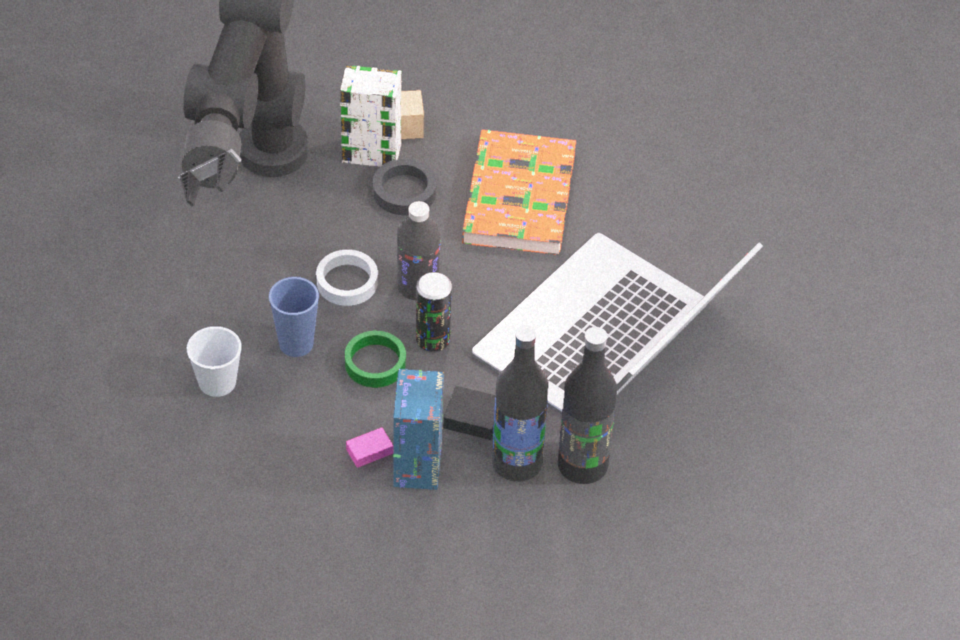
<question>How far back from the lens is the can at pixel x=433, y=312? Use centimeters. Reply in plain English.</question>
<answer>Looks like 357 cm.</answer>
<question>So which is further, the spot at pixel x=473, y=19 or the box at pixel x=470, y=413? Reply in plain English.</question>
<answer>The spot at pixel x=473, y=19 lies farther out.</answer>
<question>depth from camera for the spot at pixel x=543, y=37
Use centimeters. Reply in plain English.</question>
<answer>About 411 cm.</answer>
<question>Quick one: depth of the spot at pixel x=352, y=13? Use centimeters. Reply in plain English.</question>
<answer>Maybe 414 cm.</answer>
